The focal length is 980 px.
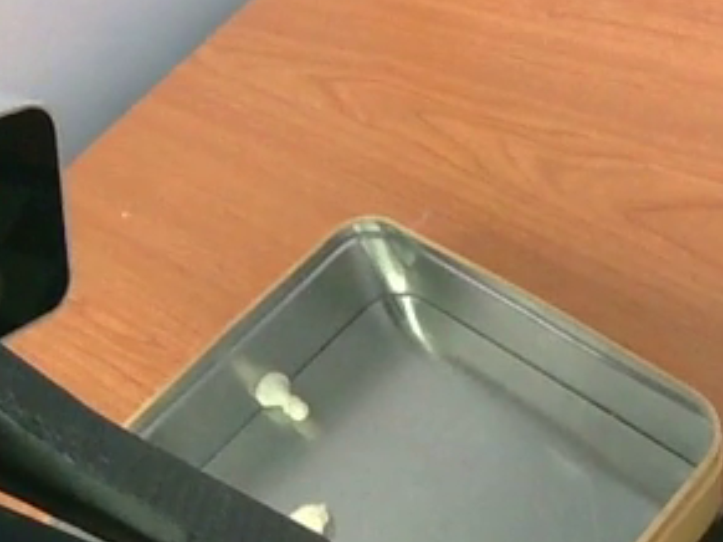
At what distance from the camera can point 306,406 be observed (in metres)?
0.41

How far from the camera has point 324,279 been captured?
41.2 cm

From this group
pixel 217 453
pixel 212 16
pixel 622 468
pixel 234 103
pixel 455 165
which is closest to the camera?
pixel 622 468

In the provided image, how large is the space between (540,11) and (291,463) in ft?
0.97

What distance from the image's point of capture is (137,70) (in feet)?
2.18

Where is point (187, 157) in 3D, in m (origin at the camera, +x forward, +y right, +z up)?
(0.557, -0.097, 0.062)

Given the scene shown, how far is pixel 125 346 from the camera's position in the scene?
475 mm

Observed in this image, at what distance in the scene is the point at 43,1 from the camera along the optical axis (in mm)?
601

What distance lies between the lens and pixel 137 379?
46.0 cm

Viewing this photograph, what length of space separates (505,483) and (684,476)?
67 mm

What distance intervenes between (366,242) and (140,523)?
12.22 inches

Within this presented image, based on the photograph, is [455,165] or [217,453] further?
[455,165]

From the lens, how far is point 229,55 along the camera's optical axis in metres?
0.61

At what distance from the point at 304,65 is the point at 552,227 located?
0.20 meters

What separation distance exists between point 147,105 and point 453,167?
0.21 metres

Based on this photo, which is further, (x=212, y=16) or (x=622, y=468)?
(x=212, y=16)

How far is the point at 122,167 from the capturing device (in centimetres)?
56.9

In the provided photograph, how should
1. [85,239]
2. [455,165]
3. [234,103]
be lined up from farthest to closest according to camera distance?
[234,103], [85,239], [455,165]

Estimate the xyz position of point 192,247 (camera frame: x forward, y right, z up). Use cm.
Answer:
(50.8, -8.7, 1.1)

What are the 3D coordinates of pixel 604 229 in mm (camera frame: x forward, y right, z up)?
(435, 109, 18)

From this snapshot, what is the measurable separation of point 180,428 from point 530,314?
148 mm

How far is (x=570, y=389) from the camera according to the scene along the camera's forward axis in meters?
0.38

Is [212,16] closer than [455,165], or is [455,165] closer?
[455,165]
